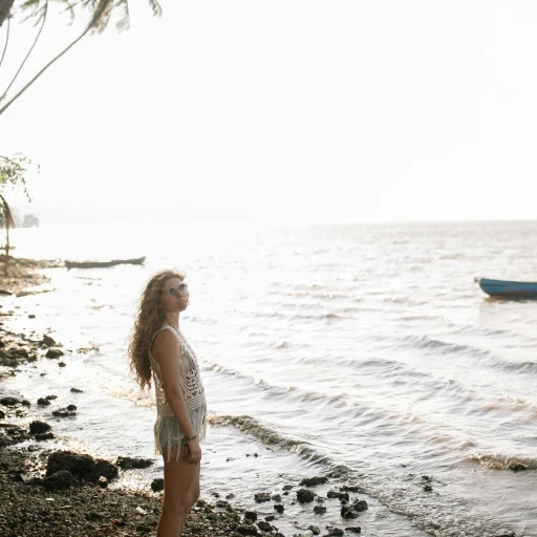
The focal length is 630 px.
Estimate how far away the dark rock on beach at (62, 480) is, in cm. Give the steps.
Edge pixels: (45, 488), (73, 475)
True size ≈ 28.9 cm
Size in pixels = √((73 - 45)² + (488 - 475)²) = 31 px
Depth = focal length · true size / size in pixels = 630 · 28.9 / 31 = 587.3 cm
